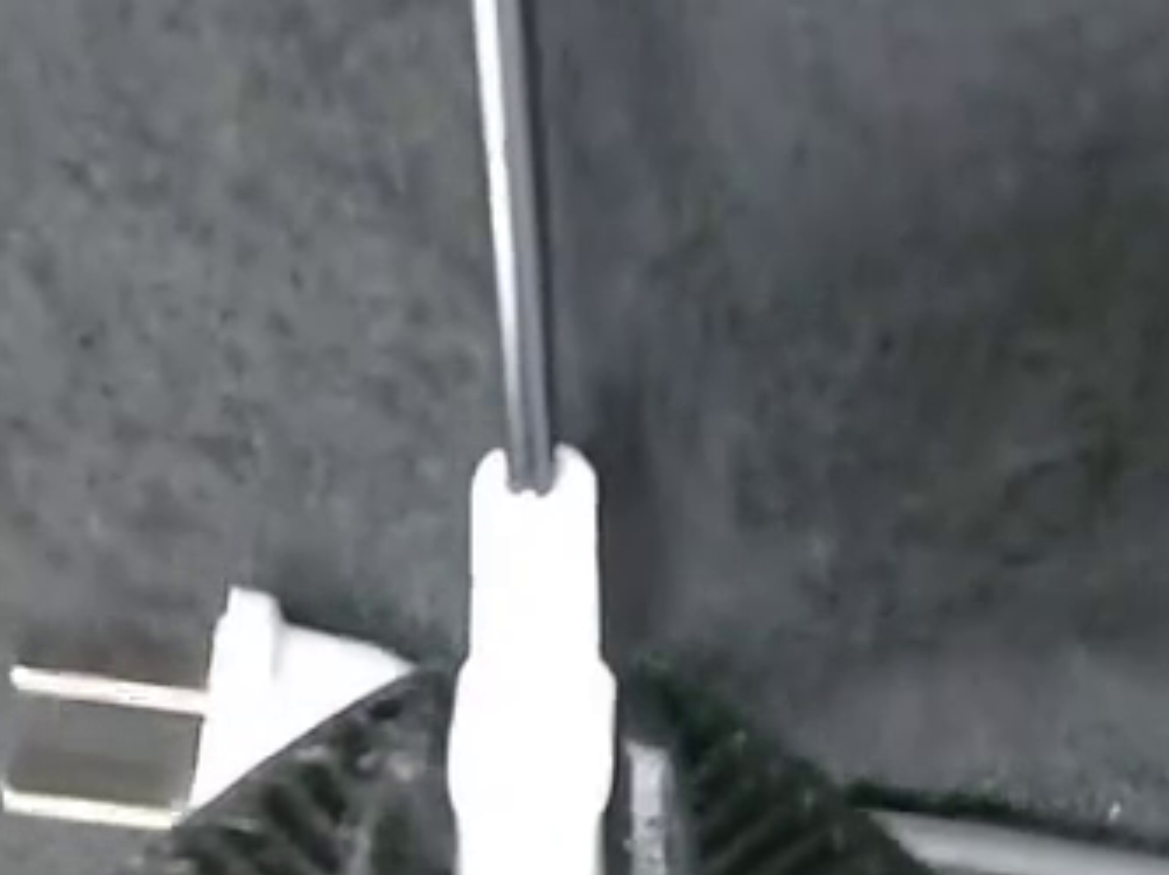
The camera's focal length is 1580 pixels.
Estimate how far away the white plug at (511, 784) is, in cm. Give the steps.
True span ≈ 1.2 cm
Edges: (449, 784), (610, 784)
Span in the image = 610 - 449 = 161 px
Distance = focal length · true span / span in the image = 1580 · 1.2 / 161 = 11.8 cm
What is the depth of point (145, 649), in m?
0.128
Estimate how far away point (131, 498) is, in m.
0.118
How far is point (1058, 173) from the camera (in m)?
0.098
